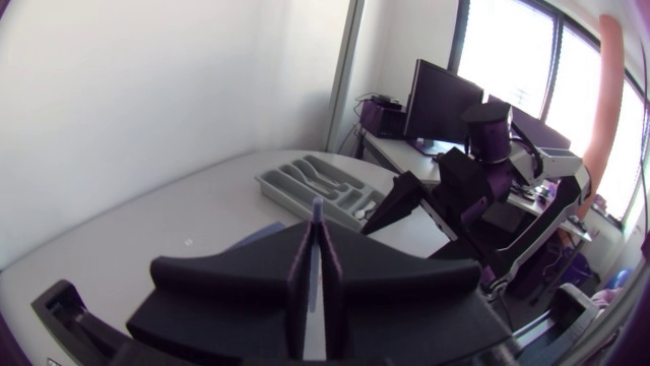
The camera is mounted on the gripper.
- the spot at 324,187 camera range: 800 mm.
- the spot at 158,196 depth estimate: 594 mm.
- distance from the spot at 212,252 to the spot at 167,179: 357 mm.
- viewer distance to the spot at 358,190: 745 mm.
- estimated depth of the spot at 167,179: 661 mm.
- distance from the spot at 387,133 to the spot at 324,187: 823 mm.
